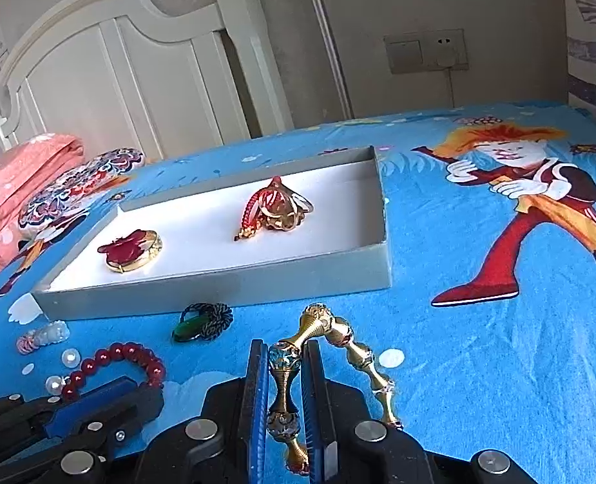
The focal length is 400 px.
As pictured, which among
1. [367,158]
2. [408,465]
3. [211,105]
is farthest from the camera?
[211,105]

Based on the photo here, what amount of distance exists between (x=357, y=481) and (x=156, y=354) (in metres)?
0.20

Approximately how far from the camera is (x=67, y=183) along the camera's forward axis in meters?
0.93

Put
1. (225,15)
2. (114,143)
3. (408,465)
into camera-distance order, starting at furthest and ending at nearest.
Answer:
(114,143) → (225,15) → (408,465)

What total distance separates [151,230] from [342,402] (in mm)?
351

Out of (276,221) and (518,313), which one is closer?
(518,313)

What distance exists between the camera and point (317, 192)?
0.36 m

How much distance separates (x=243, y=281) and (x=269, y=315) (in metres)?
0.03

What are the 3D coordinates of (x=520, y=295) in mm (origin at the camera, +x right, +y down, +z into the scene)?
(125, 29, 197)

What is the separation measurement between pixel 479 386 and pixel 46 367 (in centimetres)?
29.0

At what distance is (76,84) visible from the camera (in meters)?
1.14

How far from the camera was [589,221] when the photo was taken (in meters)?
0.23

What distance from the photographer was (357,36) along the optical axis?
0.80 m

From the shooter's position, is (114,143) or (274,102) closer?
(274,102)

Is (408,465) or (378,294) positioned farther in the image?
(378,294)

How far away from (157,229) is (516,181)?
34.7 centimetres

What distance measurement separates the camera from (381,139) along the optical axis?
475 millimetres

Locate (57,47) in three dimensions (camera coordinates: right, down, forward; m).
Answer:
(-0.833, -0.693, 1.085)

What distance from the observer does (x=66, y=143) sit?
121.9 centimetres

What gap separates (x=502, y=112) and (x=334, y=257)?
0.41 metres

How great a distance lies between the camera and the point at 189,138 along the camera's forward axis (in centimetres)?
107.9

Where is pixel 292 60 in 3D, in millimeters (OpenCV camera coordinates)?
(-11, -437, 885)

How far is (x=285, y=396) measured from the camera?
0.11 m
